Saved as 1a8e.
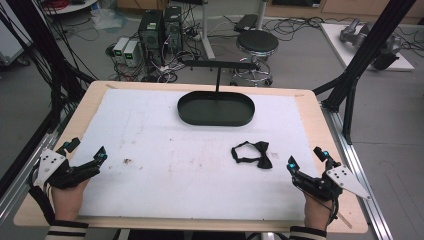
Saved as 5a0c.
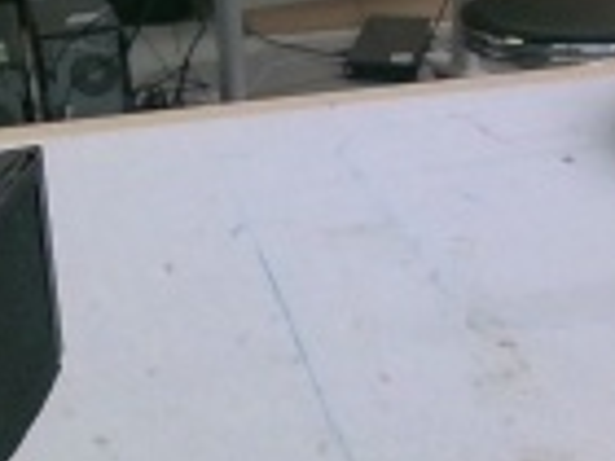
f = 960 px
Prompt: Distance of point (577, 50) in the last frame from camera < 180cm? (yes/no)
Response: Yes

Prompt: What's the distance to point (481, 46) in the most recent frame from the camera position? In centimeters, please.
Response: Its depth is about 136cm.

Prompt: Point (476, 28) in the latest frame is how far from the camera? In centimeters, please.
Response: It's about 136cm away.

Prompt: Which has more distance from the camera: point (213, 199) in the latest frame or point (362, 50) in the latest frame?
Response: Point (362, 50) in the latest frame is farther.

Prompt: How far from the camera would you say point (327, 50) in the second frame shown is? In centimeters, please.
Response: Point (327, 50) in the second frame shown sits about 255cm away.

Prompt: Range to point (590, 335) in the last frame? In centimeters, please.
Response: Its depth is about 30cm.

